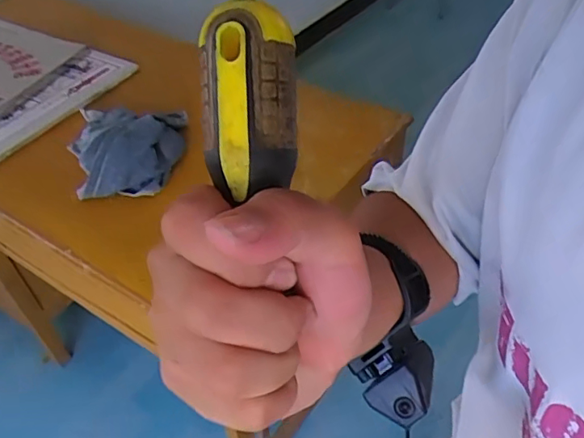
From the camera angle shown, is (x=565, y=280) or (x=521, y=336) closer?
(x=565, y=280)

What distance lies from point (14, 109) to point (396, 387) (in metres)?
1.031

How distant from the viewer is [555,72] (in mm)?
260

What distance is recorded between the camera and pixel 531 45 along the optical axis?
274mm

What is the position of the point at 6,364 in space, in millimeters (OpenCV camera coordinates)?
(-830, 424, 1634)

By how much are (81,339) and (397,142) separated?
1110 mm

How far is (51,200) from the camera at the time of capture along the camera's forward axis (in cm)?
91.1

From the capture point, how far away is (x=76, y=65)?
48.18 inches

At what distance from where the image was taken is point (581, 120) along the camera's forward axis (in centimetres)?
24.7

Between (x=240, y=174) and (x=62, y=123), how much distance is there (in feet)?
3.153

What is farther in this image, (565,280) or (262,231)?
(565,280)

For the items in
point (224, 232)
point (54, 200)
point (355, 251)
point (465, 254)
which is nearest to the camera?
point (224, 232)

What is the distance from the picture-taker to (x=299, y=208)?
173mm

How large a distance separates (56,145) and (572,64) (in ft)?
3.100

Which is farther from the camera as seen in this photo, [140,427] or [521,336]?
[140,427]

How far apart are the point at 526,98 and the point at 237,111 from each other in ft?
0.545

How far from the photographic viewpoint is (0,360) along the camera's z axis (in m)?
1.643

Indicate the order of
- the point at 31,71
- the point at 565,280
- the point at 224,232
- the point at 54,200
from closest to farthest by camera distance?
the point at 224,232 < the point at 565,280 < the point at 54,200 < the point at 31,71

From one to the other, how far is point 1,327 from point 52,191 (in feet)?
3.197

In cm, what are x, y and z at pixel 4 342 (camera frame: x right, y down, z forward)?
(-84.9, 36.4, 166.0)

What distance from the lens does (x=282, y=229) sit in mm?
169

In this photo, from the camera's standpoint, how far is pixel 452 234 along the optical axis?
0.358m

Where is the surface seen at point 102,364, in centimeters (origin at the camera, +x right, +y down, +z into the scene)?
(-54.0, 41.7, 160.0)
